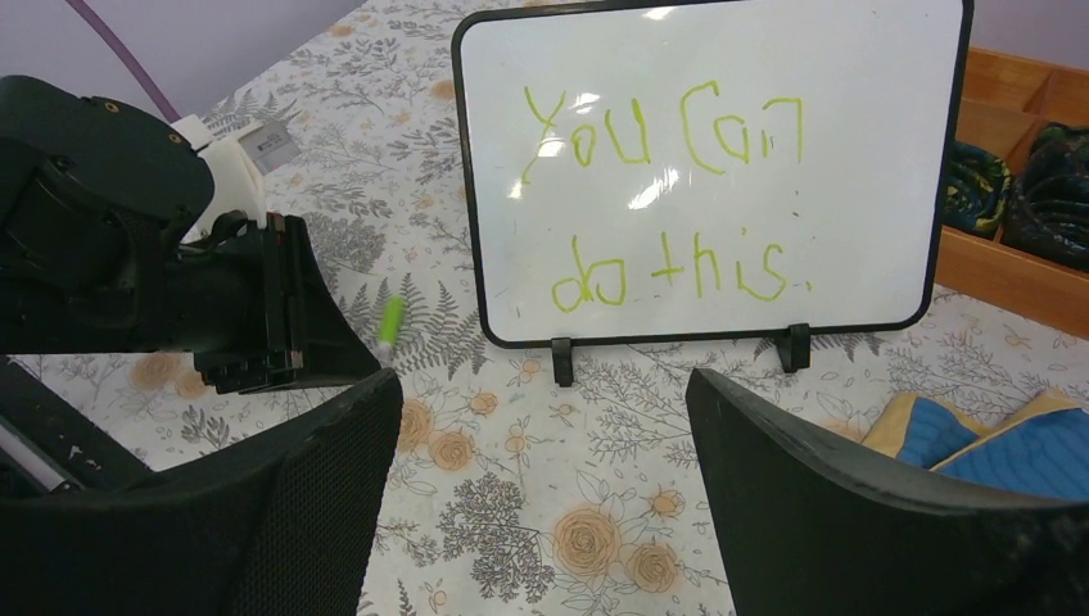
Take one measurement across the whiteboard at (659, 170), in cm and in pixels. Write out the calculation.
True size: about 29.2 cm
Endpoints: (467, 179), (943, 158)
Size in pixels = sqrt((943 - 467)^2 + (179 - 158)^2) = 476 px
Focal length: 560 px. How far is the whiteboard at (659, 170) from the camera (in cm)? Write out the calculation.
Depth = focal length * true size / size in pixels = 560 * 29.2 / 476 = 34.4 cm
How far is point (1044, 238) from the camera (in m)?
0.358
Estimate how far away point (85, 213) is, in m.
0.197
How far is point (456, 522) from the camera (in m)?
0.345
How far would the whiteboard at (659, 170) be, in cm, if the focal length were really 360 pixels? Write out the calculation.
Depth = focal length * true size / size in pixels = 360 * 29.2 / 476 = 22.1 cm
